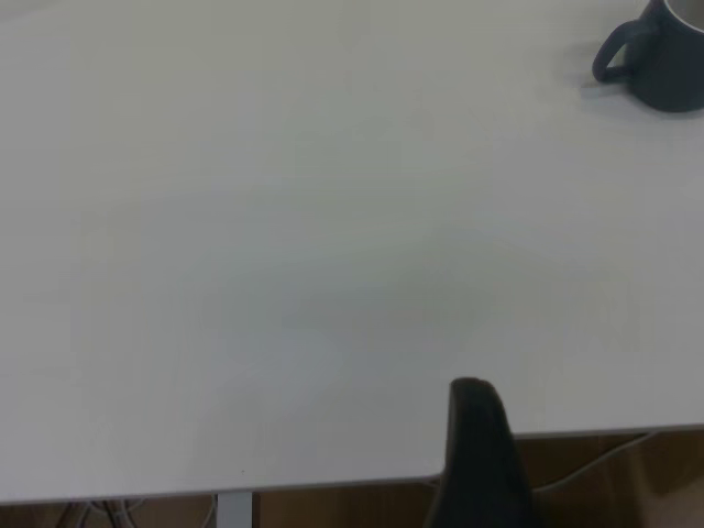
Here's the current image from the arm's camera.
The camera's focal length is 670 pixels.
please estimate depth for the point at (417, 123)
566 millimeters
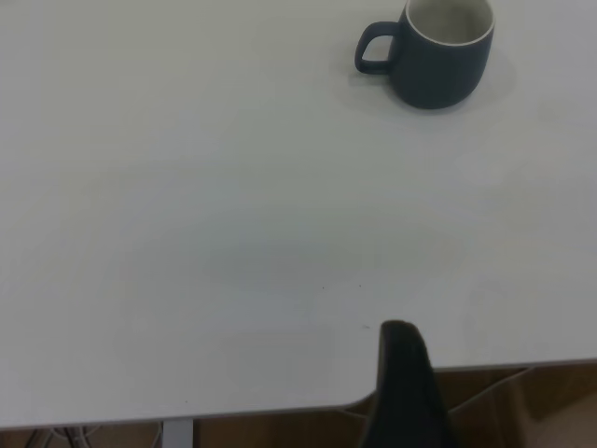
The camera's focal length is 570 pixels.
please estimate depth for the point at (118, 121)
551 millimeters
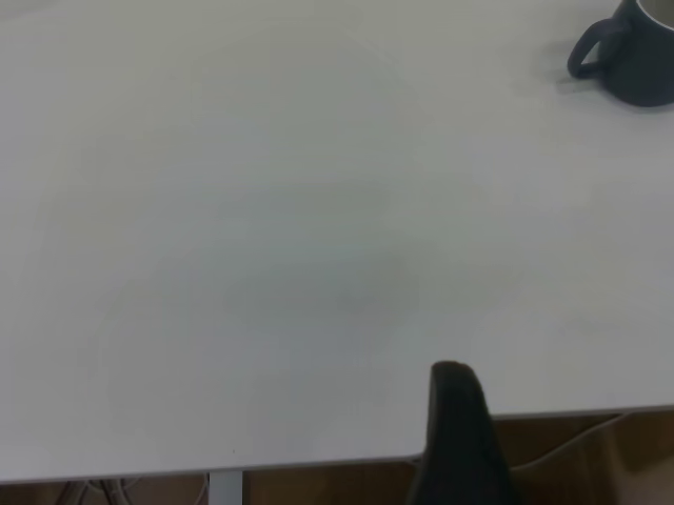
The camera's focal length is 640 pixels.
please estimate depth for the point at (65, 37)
606 millimeters
